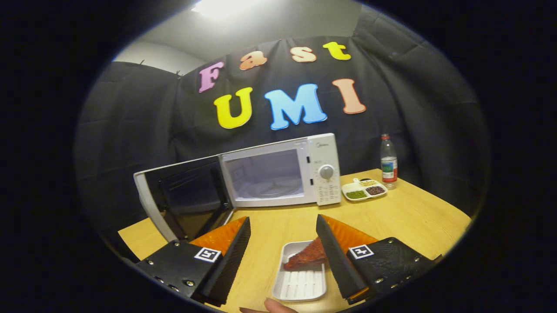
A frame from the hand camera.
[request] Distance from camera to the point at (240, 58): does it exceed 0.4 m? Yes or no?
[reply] Yes
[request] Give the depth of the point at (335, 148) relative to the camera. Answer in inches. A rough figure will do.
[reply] 14 in
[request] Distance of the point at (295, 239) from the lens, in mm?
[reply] 271 mm
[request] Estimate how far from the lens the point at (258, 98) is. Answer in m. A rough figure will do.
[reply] 0.84 m
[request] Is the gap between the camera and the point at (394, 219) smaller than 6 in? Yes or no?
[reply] No
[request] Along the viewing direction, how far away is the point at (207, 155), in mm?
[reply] 915 mm
